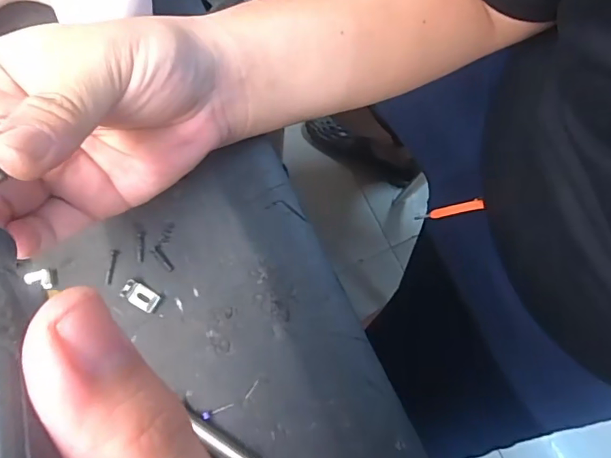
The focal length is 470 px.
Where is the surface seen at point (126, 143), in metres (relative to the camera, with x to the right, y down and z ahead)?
(-0.088, -0.042, 0.228)

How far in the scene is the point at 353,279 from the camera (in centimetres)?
101.8

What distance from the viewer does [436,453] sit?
511mm

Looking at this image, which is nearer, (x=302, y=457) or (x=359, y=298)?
(x=302, y=457)

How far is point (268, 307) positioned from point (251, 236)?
4.2cm

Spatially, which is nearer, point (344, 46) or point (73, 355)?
point (73, 355)

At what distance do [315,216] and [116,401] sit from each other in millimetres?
955

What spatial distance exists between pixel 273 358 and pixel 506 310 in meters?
0.317

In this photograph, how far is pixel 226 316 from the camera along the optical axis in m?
0.265

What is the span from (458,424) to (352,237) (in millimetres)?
566

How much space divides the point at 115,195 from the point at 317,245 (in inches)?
4.45

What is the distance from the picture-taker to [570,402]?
479mm

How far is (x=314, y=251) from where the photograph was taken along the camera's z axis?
0.276 m

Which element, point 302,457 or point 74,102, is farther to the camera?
point 302,457

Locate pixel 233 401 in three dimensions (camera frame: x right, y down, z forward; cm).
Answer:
(-3.7, 8.9, 25.3)

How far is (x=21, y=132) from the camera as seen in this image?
16.1 centimetres

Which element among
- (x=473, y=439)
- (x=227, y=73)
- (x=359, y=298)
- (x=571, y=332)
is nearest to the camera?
(x=227, y=73)

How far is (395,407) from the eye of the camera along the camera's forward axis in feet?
0.838

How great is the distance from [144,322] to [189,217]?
63 millimetres

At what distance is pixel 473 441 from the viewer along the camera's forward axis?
0.502m

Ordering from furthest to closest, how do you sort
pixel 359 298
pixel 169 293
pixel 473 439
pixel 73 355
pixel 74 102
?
pixel 359 298 > pixel 473 439 > pixel 169 293 > pixel 74 102 > pixel 73 355

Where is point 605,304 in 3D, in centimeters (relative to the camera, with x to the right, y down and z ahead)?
(19.0, 4.7, 30.7)

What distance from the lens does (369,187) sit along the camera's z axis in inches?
41.94
